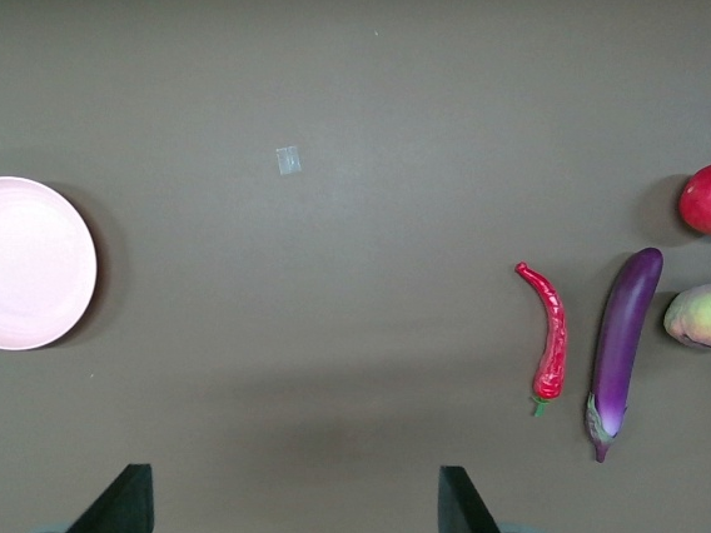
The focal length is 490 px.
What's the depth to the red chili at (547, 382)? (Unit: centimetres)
54.4 cm or so.
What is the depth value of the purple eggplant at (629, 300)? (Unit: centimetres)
Around 52.2 cm.
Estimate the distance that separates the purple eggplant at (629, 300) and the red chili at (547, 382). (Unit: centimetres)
~12.3 cm
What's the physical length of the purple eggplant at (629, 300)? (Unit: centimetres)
22.6 cm.
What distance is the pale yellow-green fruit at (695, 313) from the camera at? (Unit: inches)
The depth is 19.7 in.
